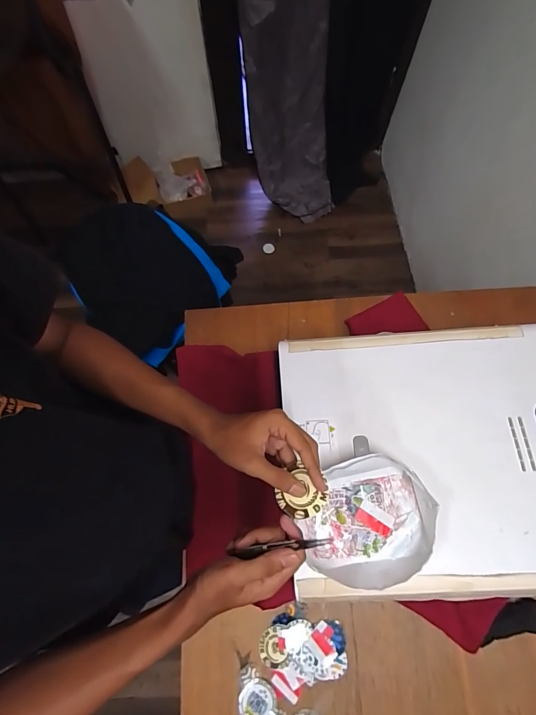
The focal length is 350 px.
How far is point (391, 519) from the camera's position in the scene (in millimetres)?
509

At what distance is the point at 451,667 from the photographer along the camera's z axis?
0.590 meters

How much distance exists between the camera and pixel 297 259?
178.5 cm

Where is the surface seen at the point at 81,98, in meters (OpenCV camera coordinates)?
(-0.681, -0.944, 1.254)

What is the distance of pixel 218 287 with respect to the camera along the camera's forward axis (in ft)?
3.292

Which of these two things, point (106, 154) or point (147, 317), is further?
point (106, 154)

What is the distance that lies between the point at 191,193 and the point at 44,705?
1925 millimetres

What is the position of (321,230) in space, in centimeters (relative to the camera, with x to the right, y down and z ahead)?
(28.3, -68.3, 186.1)

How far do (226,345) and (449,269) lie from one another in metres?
1.440

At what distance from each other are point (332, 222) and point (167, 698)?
215.1cm

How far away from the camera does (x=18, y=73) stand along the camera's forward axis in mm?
1032

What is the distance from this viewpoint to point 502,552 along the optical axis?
0.500 meters

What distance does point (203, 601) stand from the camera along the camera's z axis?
35.0 centimetres

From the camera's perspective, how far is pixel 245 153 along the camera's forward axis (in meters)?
1.938

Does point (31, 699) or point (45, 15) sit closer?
point (31, 699)

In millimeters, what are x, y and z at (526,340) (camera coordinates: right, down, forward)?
(442, -30, 602)

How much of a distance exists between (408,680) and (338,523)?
1.098 feet

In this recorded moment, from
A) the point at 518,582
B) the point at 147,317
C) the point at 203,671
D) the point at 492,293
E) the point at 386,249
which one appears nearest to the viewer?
the point at 518,582

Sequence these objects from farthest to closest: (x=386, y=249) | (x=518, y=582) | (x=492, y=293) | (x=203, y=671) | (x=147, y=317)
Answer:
(x=386, y=249)
(x=147, y=317)
(x=492, y=293)
(x=203, y=671)
(x=518, y=582)

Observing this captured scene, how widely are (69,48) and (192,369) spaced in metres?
1.252

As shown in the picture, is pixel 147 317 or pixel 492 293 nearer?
pixel 492 293

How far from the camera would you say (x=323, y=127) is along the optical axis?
173.0 centimetres

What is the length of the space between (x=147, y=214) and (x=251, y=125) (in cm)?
90.6
